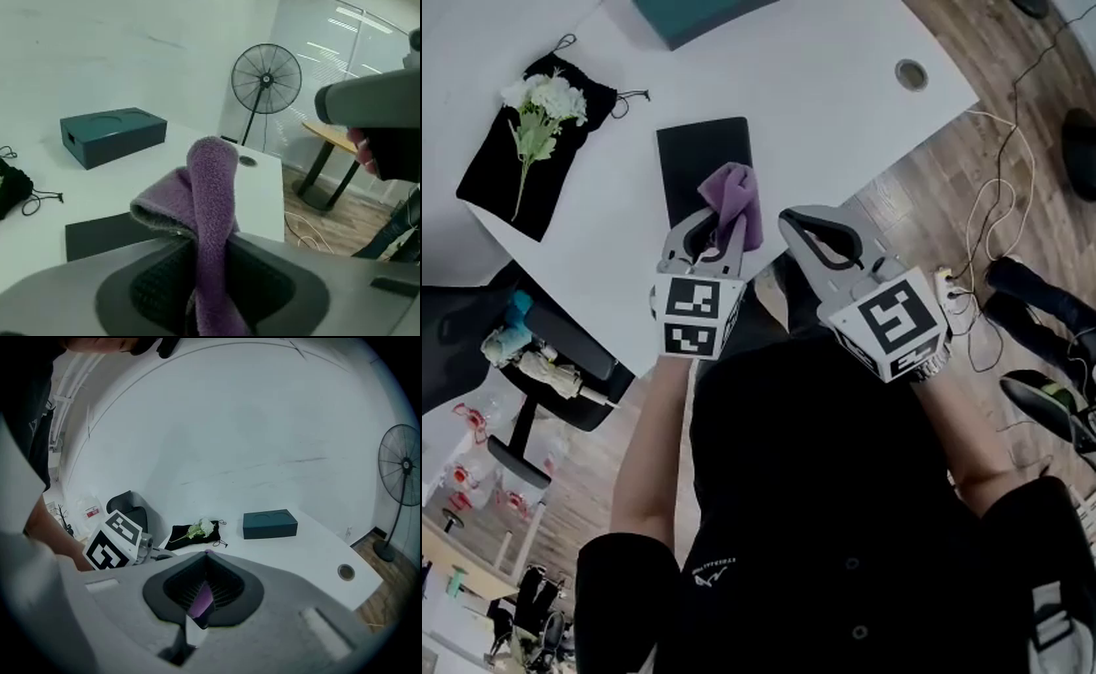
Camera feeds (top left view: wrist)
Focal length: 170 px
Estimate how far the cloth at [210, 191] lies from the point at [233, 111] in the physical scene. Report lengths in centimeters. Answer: 233.6 centimeters.
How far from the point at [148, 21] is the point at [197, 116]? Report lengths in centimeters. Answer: 89.0 centimeters.
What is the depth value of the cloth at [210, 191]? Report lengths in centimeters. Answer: 10.4 centimeters.
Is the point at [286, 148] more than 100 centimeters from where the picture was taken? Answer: Yes.
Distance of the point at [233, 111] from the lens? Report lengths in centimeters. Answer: 227.7 centimeters.
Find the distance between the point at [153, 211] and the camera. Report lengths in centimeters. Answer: 10.8 centimeters.
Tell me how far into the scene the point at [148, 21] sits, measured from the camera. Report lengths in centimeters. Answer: 48.2 centimeters.
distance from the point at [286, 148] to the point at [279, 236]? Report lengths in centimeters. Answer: 229.3 centimeters.
